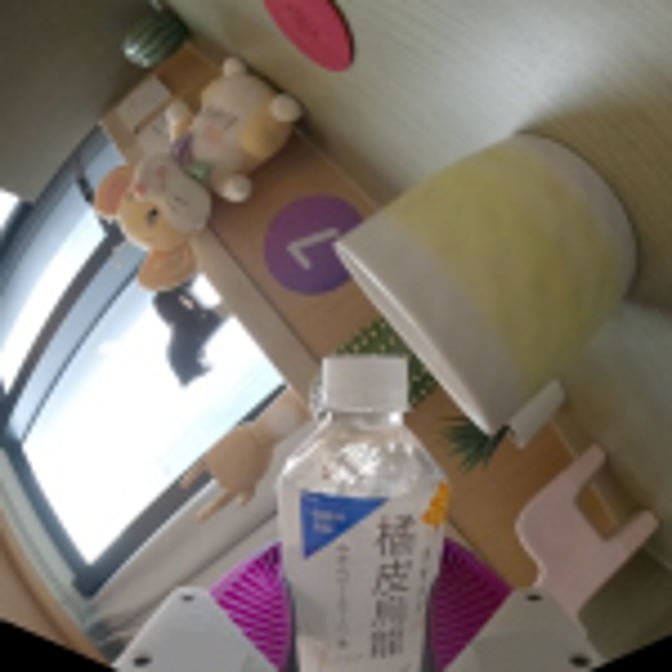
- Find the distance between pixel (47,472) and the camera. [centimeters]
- 126.5 cm
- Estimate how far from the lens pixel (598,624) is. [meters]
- 0.236 m
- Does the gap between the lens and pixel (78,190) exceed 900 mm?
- Yes
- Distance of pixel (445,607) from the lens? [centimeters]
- 8.7 cm
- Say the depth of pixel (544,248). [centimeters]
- 10.3 cm
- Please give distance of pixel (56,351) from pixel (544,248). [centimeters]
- 155.0 cm
